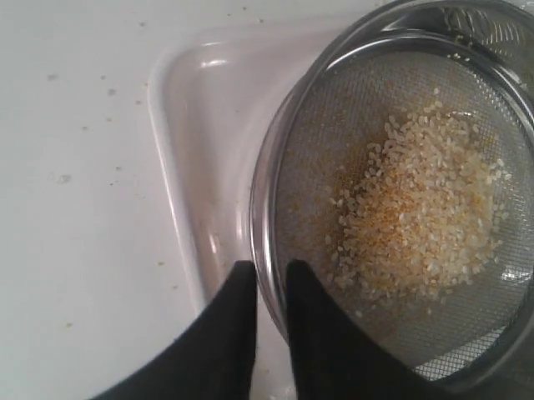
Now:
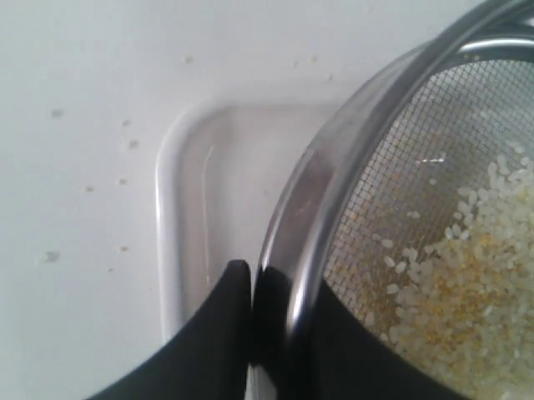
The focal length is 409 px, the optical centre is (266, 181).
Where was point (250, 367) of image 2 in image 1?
moved
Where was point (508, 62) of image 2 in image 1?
out of view
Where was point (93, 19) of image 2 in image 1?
out of view
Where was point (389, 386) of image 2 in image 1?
on the gripper
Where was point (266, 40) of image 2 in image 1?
out of view
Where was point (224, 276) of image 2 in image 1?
on the gripper
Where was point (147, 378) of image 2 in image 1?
on the gripper
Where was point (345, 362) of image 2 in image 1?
on the gripper
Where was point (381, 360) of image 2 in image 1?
on the gripper
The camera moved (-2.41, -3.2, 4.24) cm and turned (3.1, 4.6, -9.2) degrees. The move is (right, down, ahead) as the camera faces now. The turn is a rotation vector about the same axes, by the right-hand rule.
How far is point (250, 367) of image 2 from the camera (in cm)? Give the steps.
In image 1: it moved, so can't triangulate
Estimated depth ≈ 10.0 cm
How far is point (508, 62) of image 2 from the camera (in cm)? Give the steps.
In image 1: out of view, so can't triangulate
Estimated depth ≈ 14.3 cm
